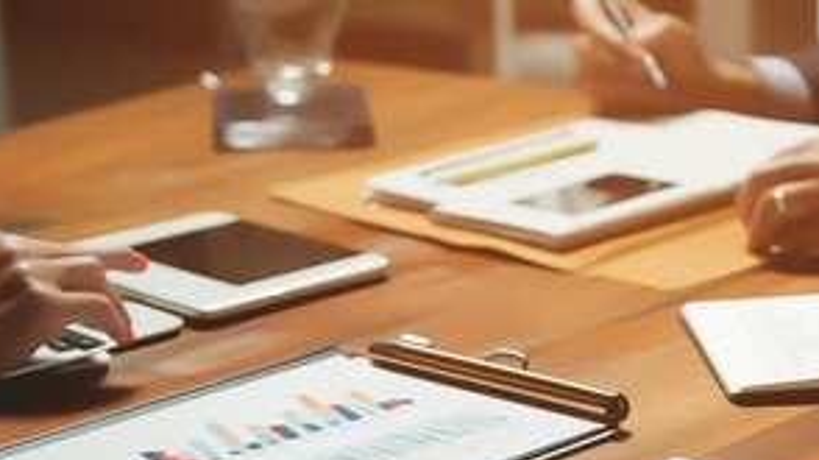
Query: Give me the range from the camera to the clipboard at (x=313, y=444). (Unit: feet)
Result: 4.7
